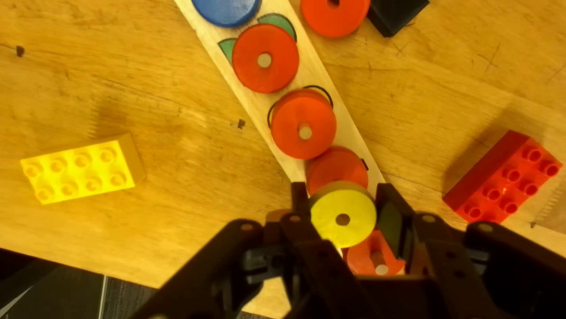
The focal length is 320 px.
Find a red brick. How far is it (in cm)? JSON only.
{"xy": [504, 177], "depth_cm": 20.2}
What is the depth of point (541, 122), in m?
0.212
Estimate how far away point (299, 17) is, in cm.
18.9
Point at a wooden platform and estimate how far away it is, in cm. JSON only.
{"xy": [248, 95], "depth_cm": 19.6}
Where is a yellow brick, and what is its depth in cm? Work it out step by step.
Location: (82, 170)
Edges: (77, 147), (89, 196)
Span in the image = sqrt((89 - 77)**2 + (196 - 147)**2) = 50 px
Physical span ~ 3.1 cm
Depth = focal length * physical span / span in the image = 320 * 3.1 / 50 = 19.8 cm
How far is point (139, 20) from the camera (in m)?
0.190
